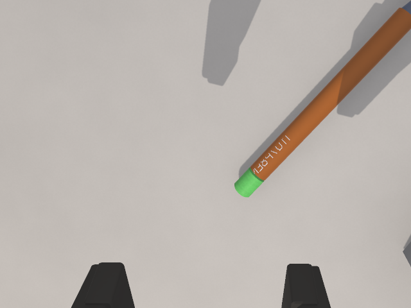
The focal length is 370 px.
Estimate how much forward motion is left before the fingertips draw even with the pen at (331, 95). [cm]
Something like 6.8 centimetres.
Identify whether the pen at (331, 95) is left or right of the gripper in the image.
Hmm, right.
